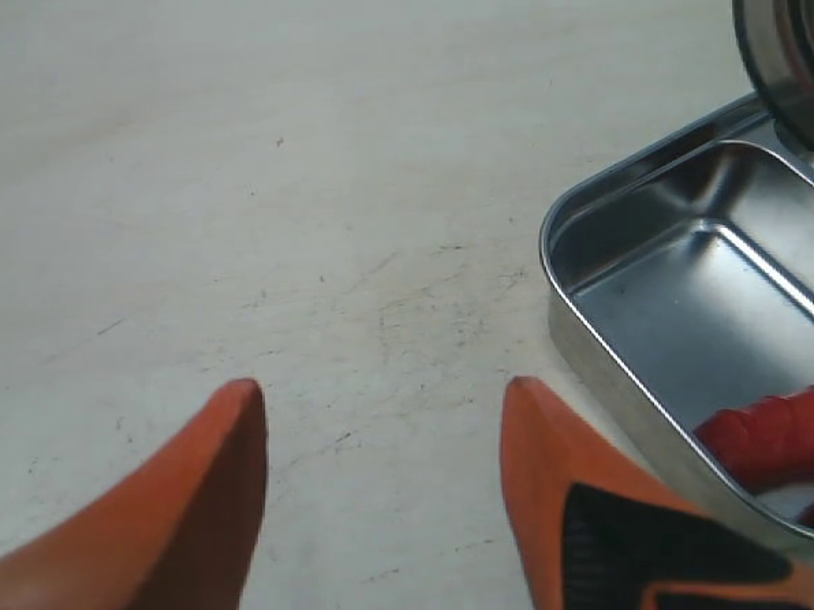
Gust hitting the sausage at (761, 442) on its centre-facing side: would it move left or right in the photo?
right
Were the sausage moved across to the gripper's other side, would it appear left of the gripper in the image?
yes
